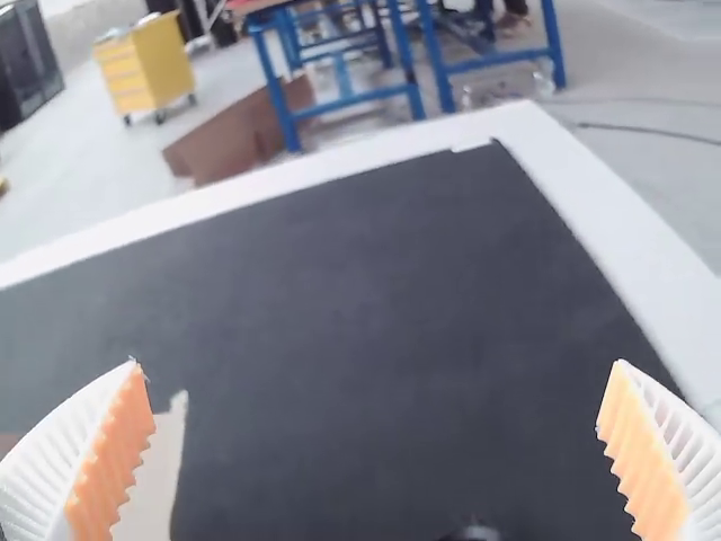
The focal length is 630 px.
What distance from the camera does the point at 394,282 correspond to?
2.280 feet

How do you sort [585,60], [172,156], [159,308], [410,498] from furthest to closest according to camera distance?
[585,60], [172,156], [159,308], [410,498]

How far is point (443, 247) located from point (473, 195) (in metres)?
0.122

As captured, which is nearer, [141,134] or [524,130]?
[524,130]

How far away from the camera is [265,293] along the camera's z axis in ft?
2.429

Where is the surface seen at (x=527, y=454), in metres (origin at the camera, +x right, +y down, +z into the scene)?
(0.125, 0.134, 0.458)

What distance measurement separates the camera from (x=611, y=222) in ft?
2.246

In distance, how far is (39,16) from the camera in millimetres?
4650

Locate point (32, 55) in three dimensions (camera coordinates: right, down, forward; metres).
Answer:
(-3.199, -2.170, 4.652)

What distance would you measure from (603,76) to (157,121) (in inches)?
104.23

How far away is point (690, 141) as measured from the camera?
6.847ft

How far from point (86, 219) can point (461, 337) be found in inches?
101.88

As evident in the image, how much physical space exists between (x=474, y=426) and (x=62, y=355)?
22.15 inches

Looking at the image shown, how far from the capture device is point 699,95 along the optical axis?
2.422 meters

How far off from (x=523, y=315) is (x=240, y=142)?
2.286m

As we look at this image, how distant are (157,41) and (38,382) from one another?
3.158 m

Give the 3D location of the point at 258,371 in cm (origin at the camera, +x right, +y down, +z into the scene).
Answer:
(-11.3, 9.0, 62.5)

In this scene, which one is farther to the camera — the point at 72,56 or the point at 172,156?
the point at 72,56

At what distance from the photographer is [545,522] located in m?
0.402

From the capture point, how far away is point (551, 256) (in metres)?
0.660

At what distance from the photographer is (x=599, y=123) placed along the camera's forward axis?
236.2 centimetres

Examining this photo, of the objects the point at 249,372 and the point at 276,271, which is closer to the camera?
the point at 249,372

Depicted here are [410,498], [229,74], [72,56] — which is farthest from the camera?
[72,56]
